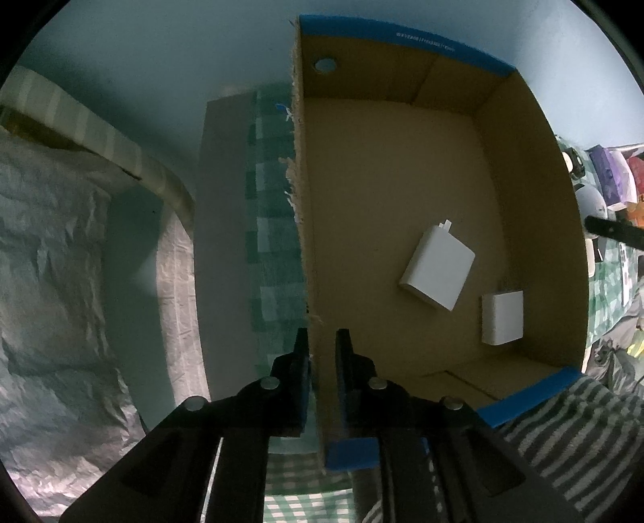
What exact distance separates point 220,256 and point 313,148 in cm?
13.5

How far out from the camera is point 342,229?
213 mm

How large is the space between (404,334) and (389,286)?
1.79 inches

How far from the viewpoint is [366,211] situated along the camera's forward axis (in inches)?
8.45

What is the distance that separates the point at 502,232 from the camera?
8.63 inches

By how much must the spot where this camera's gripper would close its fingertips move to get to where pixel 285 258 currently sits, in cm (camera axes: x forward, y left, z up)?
(8.1, 3.1, 4.6)

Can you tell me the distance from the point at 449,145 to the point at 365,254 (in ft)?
0.549

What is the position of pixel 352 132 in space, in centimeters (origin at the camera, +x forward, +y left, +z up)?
(22.0, -3.2, 14.0)

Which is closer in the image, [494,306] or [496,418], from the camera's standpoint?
[496,418]

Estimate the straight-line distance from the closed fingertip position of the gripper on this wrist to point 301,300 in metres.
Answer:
0.081

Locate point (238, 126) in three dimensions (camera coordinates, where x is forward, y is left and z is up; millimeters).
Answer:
(220, 88, 156)

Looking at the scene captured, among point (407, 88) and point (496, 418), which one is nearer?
point (496, 418)

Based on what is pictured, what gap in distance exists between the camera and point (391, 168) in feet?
0.718

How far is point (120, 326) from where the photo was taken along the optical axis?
0.326 meters

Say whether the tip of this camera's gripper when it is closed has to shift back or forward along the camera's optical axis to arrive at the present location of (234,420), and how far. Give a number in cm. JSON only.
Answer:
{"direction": "back", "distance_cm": 7.1}

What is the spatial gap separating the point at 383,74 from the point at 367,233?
168mm

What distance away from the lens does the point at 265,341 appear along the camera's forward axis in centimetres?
20.6

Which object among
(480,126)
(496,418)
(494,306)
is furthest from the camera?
(480,126)

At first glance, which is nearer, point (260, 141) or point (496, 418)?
point (496, 418)

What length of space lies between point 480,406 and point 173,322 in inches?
24.10

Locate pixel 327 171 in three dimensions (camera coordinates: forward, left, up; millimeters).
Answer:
(216, -6, 93)

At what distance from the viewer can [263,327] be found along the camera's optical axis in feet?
0.678

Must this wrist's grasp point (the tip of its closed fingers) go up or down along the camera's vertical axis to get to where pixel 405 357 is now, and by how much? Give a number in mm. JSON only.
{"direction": "down", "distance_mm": 43}

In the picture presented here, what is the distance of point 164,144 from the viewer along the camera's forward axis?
0.294m

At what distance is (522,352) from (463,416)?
223 millimetres

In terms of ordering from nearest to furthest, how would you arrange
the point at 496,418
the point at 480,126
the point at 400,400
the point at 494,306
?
the point at 400,400 → the point at 496,418 → the point at 494,306 → the point at 480,126

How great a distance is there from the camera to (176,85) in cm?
18.9
